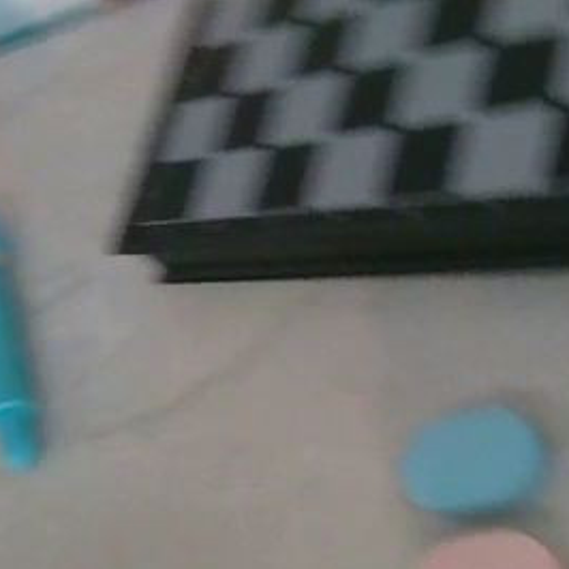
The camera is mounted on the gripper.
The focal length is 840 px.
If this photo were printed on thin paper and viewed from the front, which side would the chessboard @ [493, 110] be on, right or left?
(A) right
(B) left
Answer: (A)
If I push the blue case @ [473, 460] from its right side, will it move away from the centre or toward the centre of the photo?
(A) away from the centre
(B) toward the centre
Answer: (B)
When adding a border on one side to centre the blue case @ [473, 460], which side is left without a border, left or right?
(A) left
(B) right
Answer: (A)
